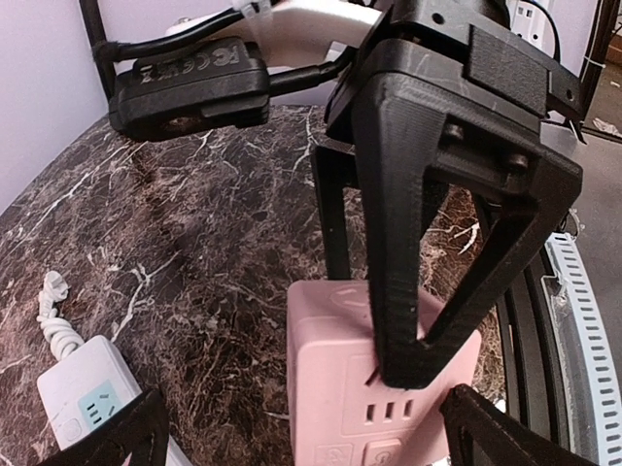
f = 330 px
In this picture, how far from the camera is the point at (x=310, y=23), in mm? The depth is 88 millimetres.
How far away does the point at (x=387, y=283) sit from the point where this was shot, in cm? The point at (x=387, y=283) sits about 7.7 centimetres away.
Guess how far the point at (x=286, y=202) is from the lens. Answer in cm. It's about 37.1 centimetres away.
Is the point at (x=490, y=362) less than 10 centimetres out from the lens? no
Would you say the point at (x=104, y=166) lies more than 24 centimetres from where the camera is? yes
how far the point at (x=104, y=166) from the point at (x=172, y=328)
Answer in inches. Straight line: 13.5 inches.
